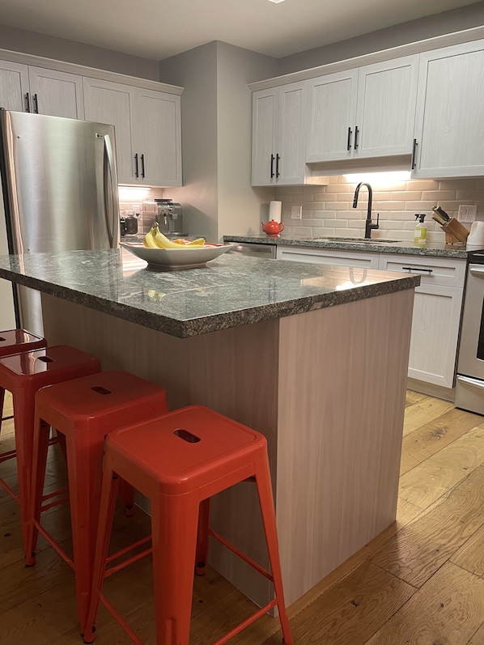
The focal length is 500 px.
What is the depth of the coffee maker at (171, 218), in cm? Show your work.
Endpoints: (169, 199), (169, 236)
True size ≈ 34.7 cm
Apparent size = 236 - 199 = 37 px
Depth = focal length * true size / apparent size = 500 * 34.7 / 37 = 468.9 cm
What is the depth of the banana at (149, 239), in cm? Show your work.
Endpoints: (152, 227), (156, 248)
True size ≈ 7.9 cm
Apparent size = sqrt((156 - 152)^2 + (248 - 227)^2) = 21 px
Depth = focal length * true size / apparent size = 500 * 7.9 / 21 = 188.1 cm
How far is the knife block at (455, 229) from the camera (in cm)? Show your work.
Endpoints: (442, 230), (468, 230)
True size ≈ 17.4 cm
Apparent size = 468 - 442 = 26 px
Depth = focal length * true size / apparent size = 500 * 17.4 / 26 = 334.6 cm
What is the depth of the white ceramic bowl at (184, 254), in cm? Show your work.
Endpoints: (121, 245), (232, 247)
True size ≈ 39.7 cm
Apparent size = sqrt((232 - 121)^2 + (247 - 245)^2) = 111 px
Depth = focal length * true size / apparent size = 500 * 39.7 / 111 = 178.8 cm
